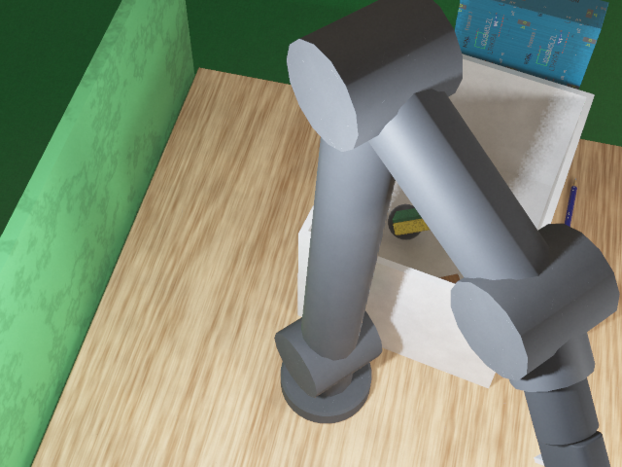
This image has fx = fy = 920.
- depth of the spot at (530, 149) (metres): 1.5
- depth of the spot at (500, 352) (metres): 0.8
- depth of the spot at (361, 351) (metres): 1.2
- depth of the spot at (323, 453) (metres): 1.3
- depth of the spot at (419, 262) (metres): 1.4
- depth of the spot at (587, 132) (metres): 2.7
